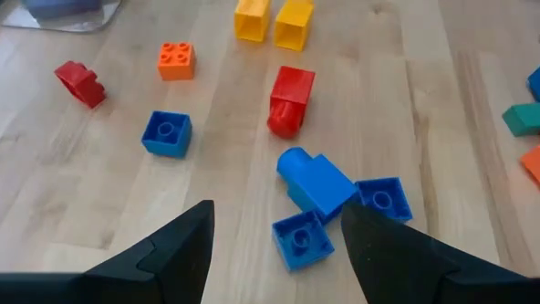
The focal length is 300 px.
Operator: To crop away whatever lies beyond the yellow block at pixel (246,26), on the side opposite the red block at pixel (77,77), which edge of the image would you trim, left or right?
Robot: right
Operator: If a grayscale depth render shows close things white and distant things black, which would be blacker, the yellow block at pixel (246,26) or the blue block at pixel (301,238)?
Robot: the yellow block
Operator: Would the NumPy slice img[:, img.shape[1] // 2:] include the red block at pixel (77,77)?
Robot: no
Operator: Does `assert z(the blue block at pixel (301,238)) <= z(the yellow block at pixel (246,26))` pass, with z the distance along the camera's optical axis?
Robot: yes
